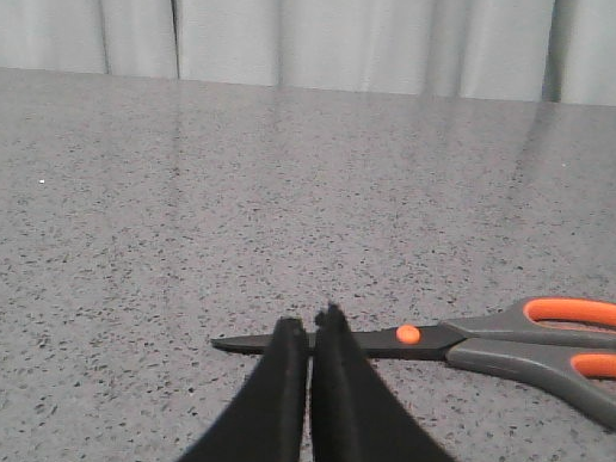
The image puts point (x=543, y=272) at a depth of 320 mm.
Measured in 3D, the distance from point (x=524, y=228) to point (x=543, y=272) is 52 mm.
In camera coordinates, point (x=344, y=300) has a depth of 283 mm.
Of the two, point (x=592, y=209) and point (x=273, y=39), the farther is point (x=273, y=39).
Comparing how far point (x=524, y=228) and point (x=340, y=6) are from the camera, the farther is point (x=340, y=6).
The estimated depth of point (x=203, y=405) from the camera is 221 mm.
